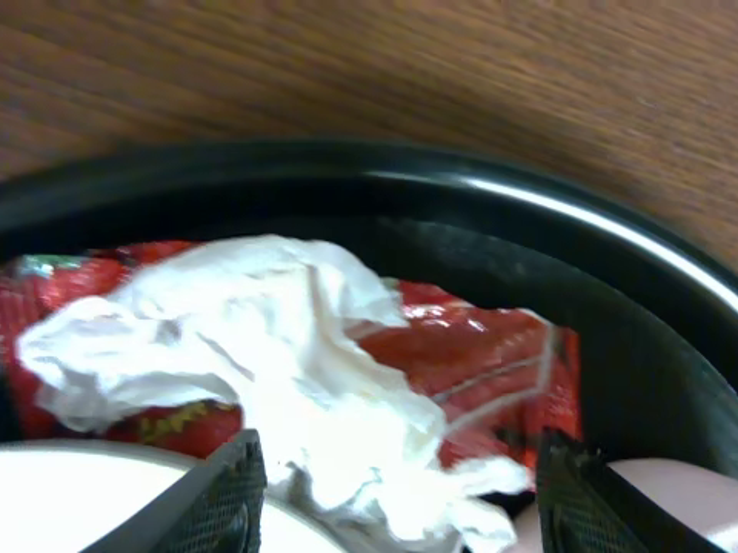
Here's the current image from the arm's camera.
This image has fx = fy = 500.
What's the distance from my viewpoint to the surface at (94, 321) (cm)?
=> I'd estimate 10.4 cm.
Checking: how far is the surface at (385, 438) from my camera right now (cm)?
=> I'd say 10.2 cm.
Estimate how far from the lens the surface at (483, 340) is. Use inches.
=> Roughly 4.6 in from the viewpoint.
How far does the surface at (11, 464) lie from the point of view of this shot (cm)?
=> Around 10.2 cm.
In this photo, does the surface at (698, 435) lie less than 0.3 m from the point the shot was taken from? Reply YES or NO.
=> YES
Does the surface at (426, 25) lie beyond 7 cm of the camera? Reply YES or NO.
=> YES
